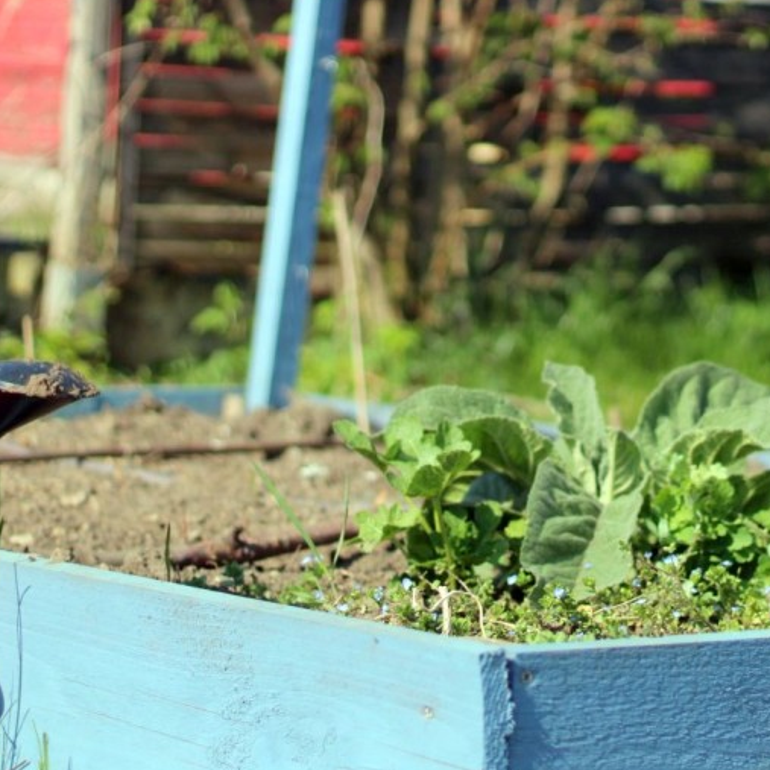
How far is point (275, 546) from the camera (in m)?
5.344
